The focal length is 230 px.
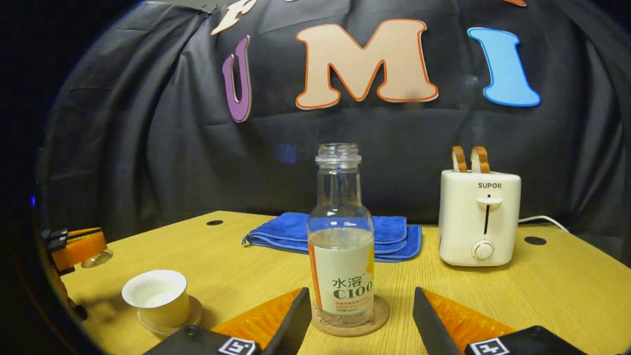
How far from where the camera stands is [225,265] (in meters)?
0.349

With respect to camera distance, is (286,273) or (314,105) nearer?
(286,273)

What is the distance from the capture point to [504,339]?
40mm

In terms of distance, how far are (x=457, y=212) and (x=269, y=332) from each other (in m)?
0.288

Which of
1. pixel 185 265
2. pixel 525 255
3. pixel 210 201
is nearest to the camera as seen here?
pixel 525 255

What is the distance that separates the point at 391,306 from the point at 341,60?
0.632 meters

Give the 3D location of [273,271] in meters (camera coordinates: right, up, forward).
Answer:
(-0.074, -0.166, 0.322)

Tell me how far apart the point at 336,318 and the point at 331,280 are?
5.5 centimetres

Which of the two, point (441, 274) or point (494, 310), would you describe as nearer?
point (494, 310)

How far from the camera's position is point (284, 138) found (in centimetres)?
63.6

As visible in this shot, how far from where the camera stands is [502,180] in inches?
8.59

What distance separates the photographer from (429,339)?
3.03 inches

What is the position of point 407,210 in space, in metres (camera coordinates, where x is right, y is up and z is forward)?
(0.228, -0.093, 0.513)

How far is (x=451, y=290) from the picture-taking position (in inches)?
8.19

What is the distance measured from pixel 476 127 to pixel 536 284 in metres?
0.412

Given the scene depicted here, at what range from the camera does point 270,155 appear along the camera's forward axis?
66.4cm

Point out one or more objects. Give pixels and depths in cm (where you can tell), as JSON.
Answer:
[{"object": "toaster", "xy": [479, 223], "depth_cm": 23.6}, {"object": "coaster", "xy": [377, 320], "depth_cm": 17.5}, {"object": "teacup", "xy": [156, 296]}, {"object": "desk", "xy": [547, 289]}, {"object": "water bottle", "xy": [340, 240]}]

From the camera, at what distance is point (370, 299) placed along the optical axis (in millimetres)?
173
